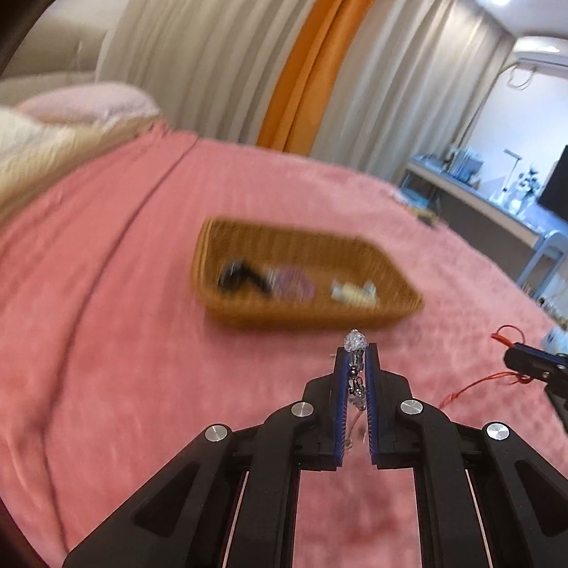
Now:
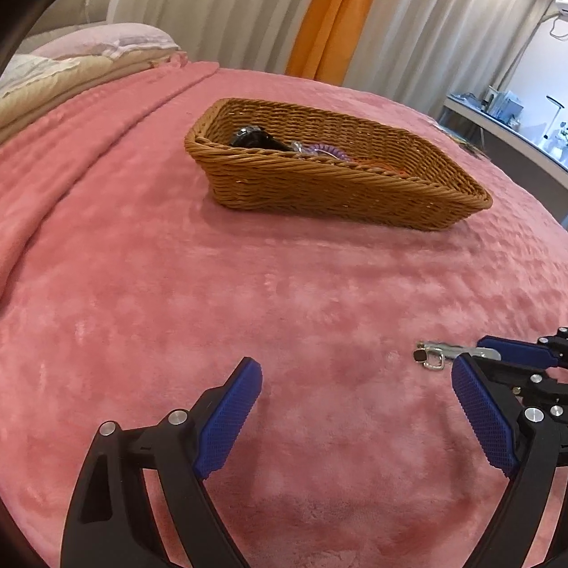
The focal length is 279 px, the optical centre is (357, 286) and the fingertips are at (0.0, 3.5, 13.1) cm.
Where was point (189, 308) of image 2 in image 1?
[210, 411]
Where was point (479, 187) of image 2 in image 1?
[414, 293]
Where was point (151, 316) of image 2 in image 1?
[185, 416]
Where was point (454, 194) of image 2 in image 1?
[390, 310]
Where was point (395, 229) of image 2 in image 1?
[347, 332]
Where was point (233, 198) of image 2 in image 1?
[227, 323]
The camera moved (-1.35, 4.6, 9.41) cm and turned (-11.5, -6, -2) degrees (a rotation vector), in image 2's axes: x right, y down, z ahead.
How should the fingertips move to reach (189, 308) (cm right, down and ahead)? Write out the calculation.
Same point in image 1: (210, 411)
Lens distortion: too large to triangulate
Depth by eye: about 13.2 cm
Right of the camera: about -9.2 cm
Down from the camera: about 1.2 cm
From the fingertips = (right, down, depth) - fingertips = (-9.2, 1.2, 13.2) - (0.0, 3.5, 13.1) = (-9.2, -2.3, 0.1) cm
If I closed now, would that point be between the fingertips? no
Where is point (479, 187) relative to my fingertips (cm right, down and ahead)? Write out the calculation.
Same point in image 1: (414, 293)
Lens distortion: too large to triangulate
Depth by eye: about 27.3 cm
Right of the camera: about 13.4 cm
Down from the camera: about -10.9 cm
From the fingertips = (right, down, depth) - fingertips = (13.4, -10.9, 27.3) - (0.0, 3.5, 13.1) = (13.4, -14.4, 14.2) cm
If I closed now, would that point be between the fingertips? no
